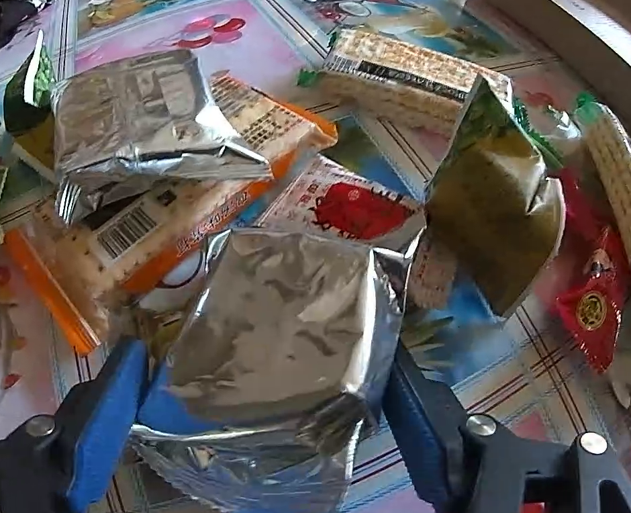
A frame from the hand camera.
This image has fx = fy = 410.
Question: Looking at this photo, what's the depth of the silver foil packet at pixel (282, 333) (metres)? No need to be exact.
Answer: About 0.10 m.

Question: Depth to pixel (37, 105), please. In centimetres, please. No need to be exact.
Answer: About 14 cm.

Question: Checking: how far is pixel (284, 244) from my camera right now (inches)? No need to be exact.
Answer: About 4 in.

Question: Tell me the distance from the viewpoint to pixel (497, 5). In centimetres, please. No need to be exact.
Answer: About 26 cm.

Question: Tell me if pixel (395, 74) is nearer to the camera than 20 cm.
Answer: Yes.

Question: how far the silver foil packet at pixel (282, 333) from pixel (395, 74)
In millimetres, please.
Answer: About 132 mm.

